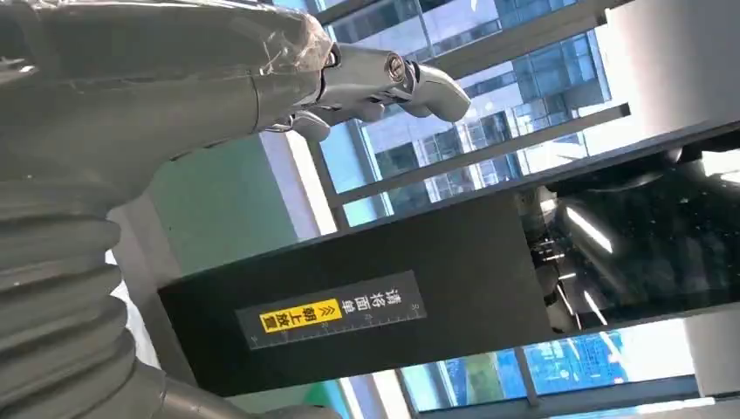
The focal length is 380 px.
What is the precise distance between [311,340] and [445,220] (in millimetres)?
196

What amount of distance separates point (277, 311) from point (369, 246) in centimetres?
13.1

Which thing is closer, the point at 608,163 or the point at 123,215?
the point at 608,163

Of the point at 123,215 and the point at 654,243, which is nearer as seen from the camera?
the point at 654,243

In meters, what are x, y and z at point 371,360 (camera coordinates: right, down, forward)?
(-0.005, 0.155, 0.388)

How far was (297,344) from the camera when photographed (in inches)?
16.01

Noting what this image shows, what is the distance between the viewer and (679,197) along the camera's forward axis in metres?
0.293

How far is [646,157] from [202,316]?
18.51 inches

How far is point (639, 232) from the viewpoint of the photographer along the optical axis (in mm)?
304

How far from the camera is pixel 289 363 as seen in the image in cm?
41.4

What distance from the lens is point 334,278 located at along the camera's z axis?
0.381 metres

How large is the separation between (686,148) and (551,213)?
10.9cm

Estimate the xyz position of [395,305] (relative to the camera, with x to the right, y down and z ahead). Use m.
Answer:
(0.020, 0.093, 0.368)

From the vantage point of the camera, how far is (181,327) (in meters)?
0.444

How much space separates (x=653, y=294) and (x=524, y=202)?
131 mm

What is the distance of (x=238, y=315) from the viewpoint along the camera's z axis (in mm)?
419

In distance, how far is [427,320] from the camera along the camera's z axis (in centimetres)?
36.4

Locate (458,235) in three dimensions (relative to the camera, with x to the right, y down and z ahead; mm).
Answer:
(75, 22, 339)

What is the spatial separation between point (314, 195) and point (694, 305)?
9.084 feet

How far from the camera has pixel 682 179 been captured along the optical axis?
29.0cm
